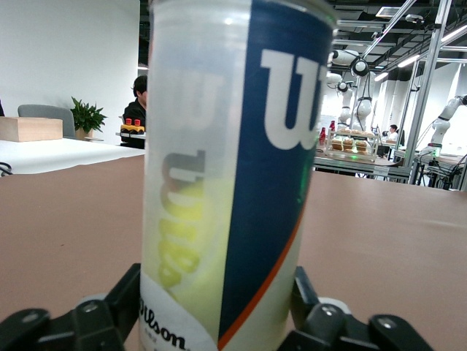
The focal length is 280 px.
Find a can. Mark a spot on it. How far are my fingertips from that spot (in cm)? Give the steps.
Where the fingertips would meet: at (218, 285), depth: about 16.4 cm
Can: at (225, 175), depth: about 9.6 cm
Ahead = object depth - fingertip depth = 9.6 - 16.4 = -6.8 cm
Right of the fingertips: about 0.7 cm
Down from the fingertips: about -6.3 cm
Distance = sqrt(ahead^2 + right^2 + down^2) = sqrt((-6.8)^2 + 0.7^2 + (-6.3)^2) = 9.3 cm
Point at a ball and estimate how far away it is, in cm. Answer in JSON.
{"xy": [182, 233], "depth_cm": 10.2}
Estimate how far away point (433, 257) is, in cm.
42.2
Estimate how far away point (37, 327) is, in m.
0.097
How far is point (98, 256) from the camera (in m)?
0.327
